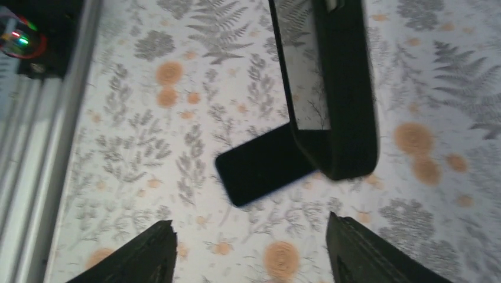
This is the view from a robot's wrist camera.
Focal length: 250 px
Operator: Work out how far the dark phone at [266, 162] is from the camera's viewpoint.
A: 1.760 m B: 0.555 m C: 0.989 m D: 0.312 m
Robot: D
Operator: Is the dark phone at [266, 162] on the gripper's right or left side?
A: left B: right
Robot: B
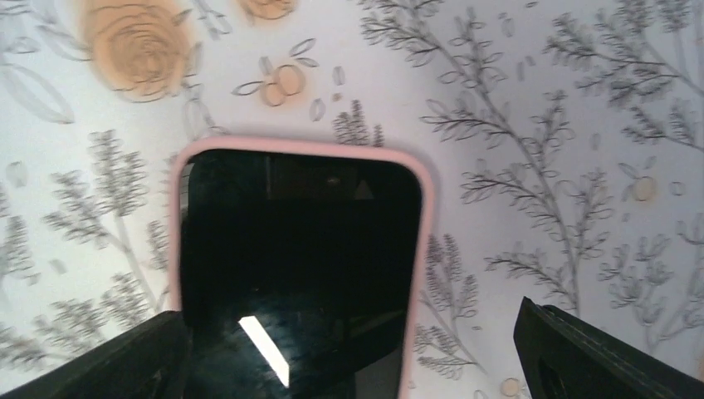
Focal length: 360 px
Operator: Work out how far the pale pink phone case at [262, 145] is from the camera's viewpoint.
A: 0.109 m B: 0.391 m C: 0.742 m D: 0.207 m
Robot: A
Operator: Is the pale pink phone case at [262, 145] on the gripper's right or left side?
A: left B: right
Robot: A
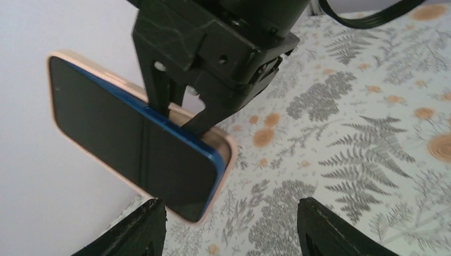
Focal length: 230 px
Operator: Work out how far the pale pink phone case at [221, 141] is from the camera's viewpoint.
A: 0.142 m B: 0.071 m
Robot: A
